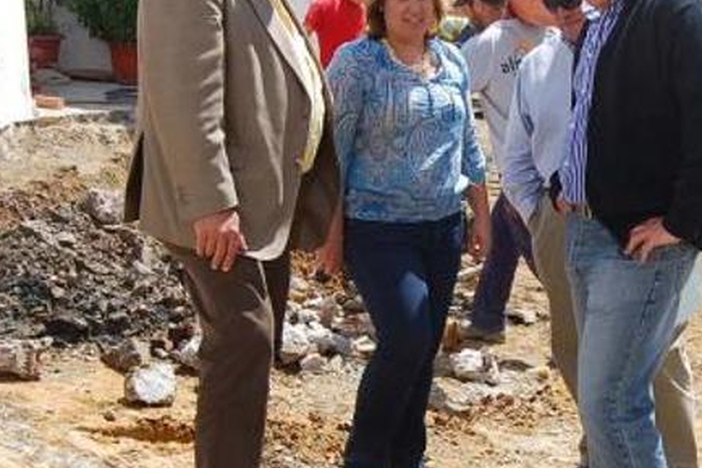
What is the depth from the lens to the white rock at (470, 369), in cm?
695.3
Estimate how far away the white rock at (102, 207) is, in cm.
815.6
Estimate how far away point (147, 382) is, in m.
5.992
